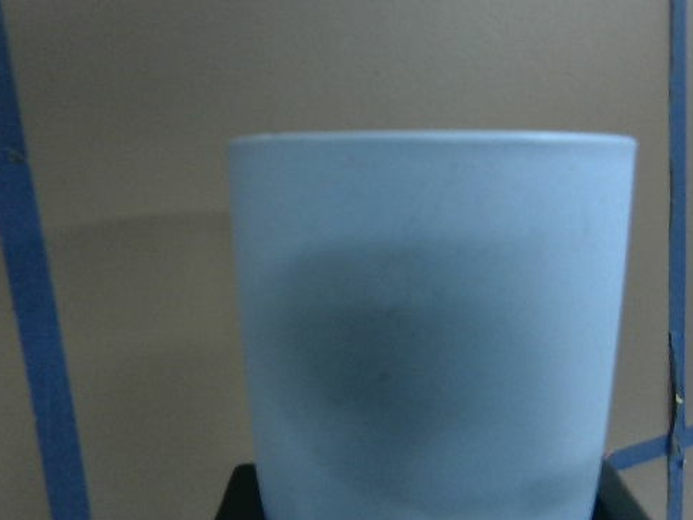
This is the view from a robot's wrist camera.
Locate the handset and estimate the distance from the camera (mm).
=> not visible
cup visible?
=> yes
